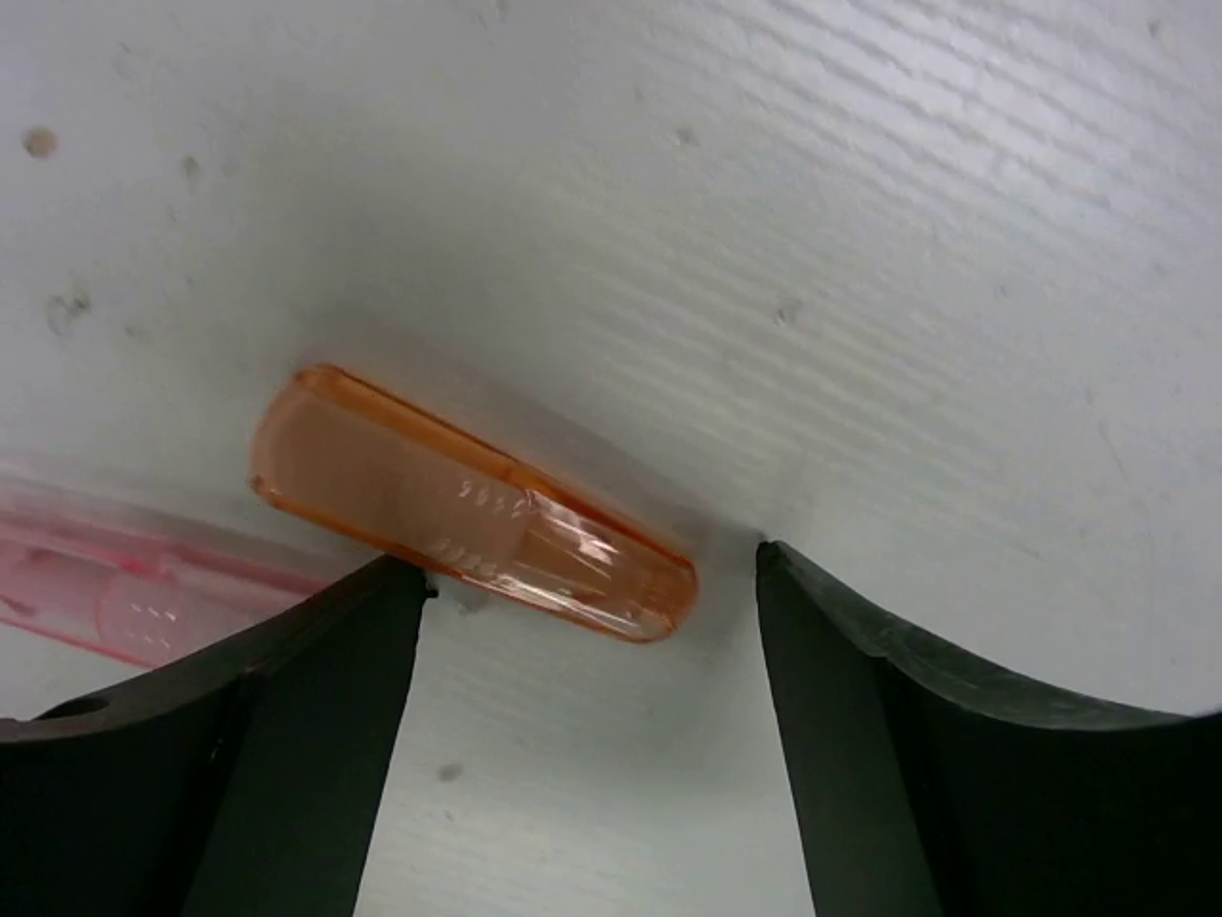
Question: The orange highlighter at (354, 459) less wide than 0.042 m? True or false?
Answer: true

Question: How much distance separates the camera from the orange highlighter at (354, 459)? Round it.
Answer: Close to 0.13 m.

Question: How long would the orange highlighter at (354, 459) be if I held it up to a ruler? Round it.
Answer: 0.09 m, roughly.

